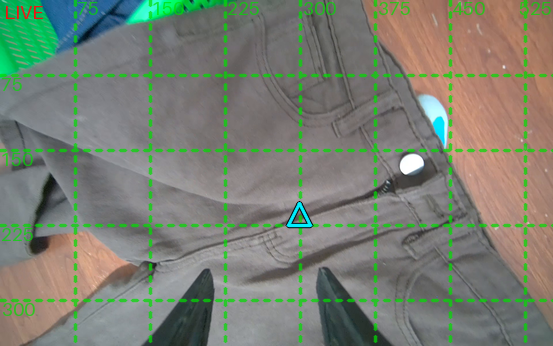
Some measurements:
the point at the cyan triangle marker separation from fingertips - 0.102 metres
